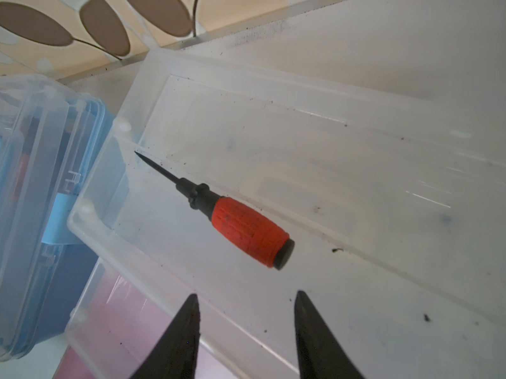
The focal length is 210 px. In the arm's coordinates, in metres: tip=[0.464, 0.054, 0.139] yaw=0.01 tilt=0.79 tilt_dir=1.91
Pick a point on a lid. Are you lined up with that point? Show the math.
Lid: pixel (15, 146)
Spot straight below the gripper: (279, 278)
Offset right in the picture ~ -0.230 m
Offset up in the picture ~ 0.110 m
Picture right, in the arm's axes = (cos(yaw), sin(yaw)) = (cos(0.01), sin(0.01)) = (1.000, 0.010)
Picture up, in the arm's axes = (-sin(yaw), cos(yaw)) = (-0.010, 1.000)
Move = offset right * picture right + offset up * picture up = -0.230 * (1.000, 0.010) + 0.110 * (-0.010, 1.000) = (-0.231, 0.108) m
Target = tip + move = (0.464, 0.054) + (-0.231, 0.108) = (0.233, 0.162) m
Length of the move = sqrt((-0.231)**2 + 0.108**2) = 0.255 m
Lined up (within 0.02 m)? 0.255 >= 0.02, so no
